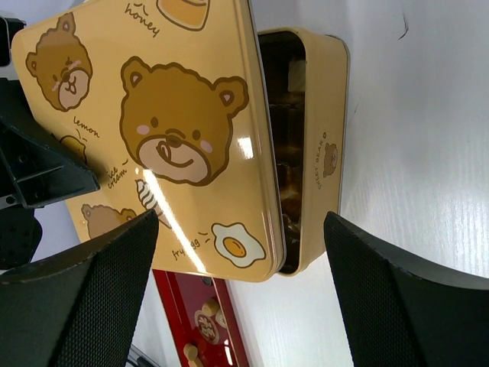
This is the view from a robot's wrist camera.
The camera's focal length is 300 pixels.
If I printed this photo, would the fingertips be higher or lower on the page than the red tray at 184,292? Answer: The fingertips are higher in the photo.
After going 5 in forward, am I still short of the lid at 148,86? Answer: no
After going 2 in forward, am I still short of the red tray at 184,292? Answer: yes
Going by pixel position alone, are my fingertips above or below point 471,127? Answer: In the shot, the fingertips are below point 471,127.
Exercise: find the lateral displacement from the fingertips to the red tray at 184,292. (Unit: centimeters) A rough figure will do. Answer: Roughly 9 cm to the left.
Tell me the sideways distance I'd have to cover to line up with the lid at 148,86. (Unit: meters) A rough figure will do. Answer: It's 0.05 m to the left.
